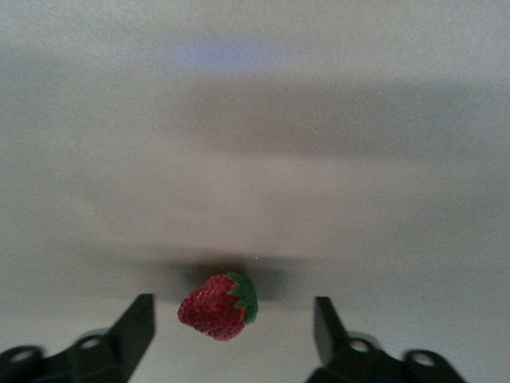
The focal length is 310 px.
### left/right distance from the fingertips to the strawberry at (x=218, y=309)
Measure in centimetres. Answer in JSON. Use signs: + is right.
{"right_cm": -0.8}

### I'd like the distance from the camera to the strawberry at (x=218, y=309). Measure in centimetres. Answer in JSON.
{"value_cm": 14.7}

